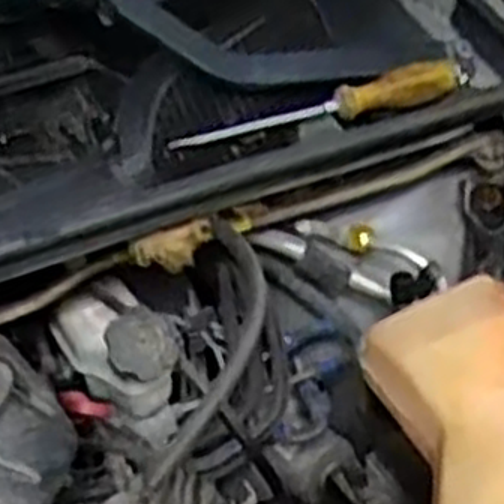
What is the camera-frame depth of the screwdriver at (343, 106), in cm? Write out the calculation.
Edges: (172, 151), (455, 62)
Physical span across the line of sight ≈ 25.1 cm
Apparent span = √((455 - 172)² + (151 - 62)²) = 297 px
Focal length ≈ 1060 px
Depth = focal length × physical span / apparent span = 1060 × 25.1 / 297 = 89.6 cm
